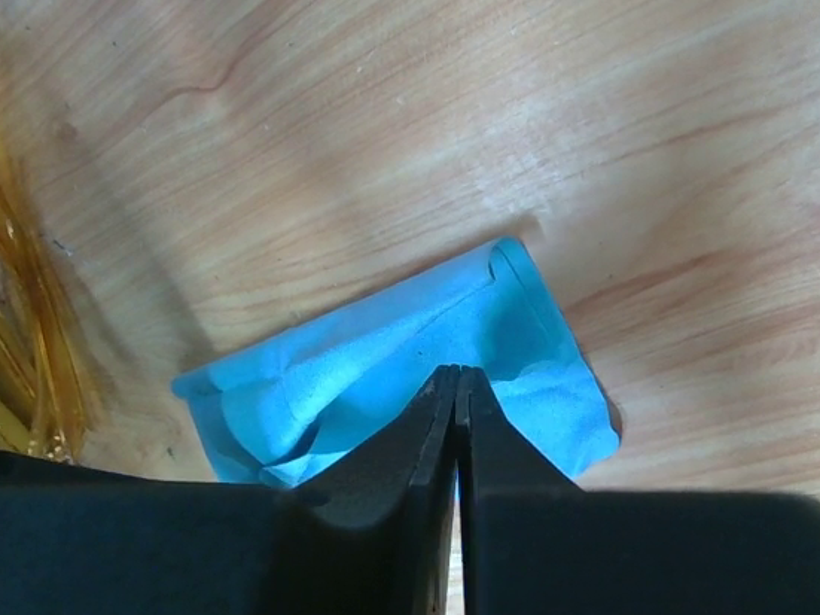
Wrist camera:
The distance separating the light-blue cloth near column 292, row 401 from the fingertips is 6.5 centimetres.
